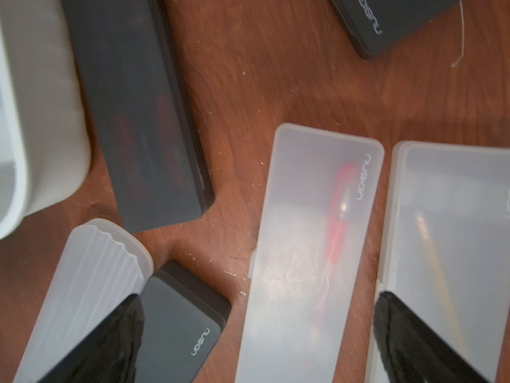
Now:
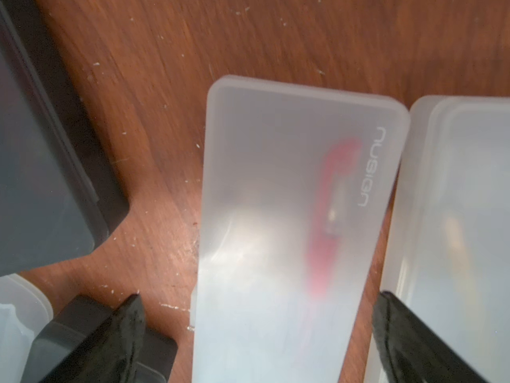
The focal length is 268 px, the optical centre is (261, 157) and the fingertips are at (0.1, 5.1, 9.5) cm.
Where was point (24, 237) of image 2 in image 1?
[159, 206]
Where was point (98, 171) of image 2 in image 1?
[204, 173]
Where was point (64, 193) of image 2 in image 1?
[187, 182]
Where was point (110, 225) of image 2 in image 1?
[206, 206]
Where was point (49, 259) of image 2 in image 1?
[173, 221]
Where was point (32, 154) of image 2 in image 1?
[174, 158]
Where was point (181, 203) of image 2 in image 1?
[247, 199]
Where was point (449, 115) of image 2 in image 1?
[406, 150]
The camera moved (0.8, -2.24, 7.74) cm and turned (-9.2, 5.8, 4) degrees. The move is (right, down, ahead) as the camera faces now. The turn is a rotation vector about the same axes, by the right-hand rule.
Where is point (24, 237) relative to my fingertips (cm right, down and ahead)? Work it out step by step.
Same point in image 1: (159, 206)
Lens distortion: small
Without the rotation = (159, 206) rotated by (9.2, -5.8, -4) degrees = (131, 172)
Parallax in x = 131 − 24 = 107 px
Pixels from centre = 131 − 261 = -130 px
Depth = (focal length × move right − pixels from centre × move ahead) ÷ parallax = (268 × 0.8 − (-130) × 7.74) ÷ 107 = (214.4 − (-1006.2)) ÷ 107 = 1220.6 ÷ 107 = 11.4 cm
Right of the camera ≈ -10.1 cm
Down from the camera ≈ 3.2 cm
Offset = (right, down, depth) − fingertips = (-10.1, 3.2, 11.4) − (0.1, 5.1, 9.5) = (-10.2, -1.9, 1.9) cm
Would the fingertips close on that exact spot? no
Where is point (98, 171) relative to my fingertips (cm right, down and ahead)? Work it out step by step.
Same point in image 1: (204, 173)
Lens distortion: small
Without the rotation = (204, 173) rotated by (9.2, -5.8, -4) degrees = (175, 135)
Parallax in x = 175 − 98 = 77 px
Pixels from centre = 175 − 261 = -86 px
Depth = (focal length × move right − pixels from centre × move ahead) ÷ parallax = (268 × 0.8 − (-86) × 7.74) ÷ 77 = (214.4 − (-665.64)) ÷ 77 = 880.04 ÷ 77 = 11.4 cm
Right of the camera = (x − centre x) × depth ÷ focal length = (98 − 261) × 11.4 ÷ 268 = -6.9 cm
Down from the camera = (y − centre y) × depth ÷ focal length = (171 − 157) × 11.4 ÷ 268 = 0.6 cm
Offset = (right, down, depth) − fingertips = (-6.9, 0.6, 11.4) − (0.1, 5.1, 9.5) = (-7.0, -4.5, 1.9) cm
Would the fingertips close on that exact spot? no
